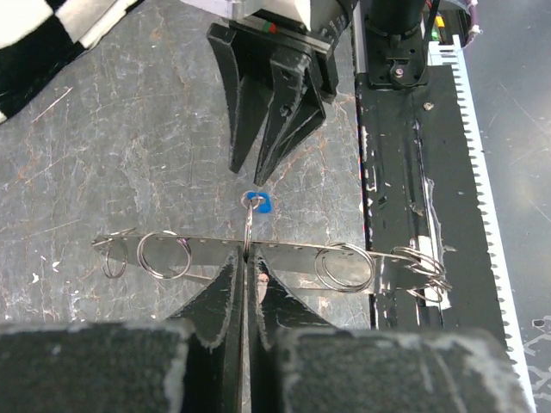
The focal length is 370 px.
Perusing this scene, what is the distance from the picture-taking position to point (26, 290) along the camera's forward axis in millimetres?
378

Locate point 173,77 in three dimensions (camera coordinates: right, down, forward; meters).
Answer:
(-0.134, -0.168, 0.477)

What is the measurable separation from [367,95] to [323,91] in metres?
0.178

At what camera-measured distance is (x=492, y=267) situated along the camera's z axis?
37.2 cm

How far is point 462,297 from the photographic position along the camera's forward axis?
0.361m

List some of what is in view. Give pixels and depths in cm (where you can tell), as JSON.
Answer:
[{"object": "blue-headed key", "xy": [258, 205], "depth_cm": 40.2}, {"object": "keyring", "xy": [248, 237]}]

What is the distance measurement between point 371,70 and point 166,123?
0.845 ft

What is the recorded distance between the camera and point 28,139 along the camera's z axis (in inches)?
17.70

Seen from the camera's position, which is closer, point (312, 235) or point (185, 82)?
point (312, 235)

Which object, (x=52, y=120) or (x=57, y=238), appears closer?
(x=57, y=238)

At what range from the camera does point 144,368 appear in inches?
1.21

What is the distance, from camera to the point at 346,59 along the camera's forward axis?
0.478 metres

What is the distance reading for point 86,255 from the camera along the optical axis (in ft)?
1.282

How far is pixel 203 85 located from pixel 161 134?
8.6cm

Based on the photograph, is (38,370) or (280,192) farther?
(280,192)

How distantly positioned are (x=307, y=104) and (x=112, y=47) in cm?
36.0

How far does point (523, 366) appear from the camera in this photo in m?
0.338

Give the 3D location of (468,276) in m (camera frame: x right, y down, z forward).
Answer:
(0.185, 0.067, 0.368)
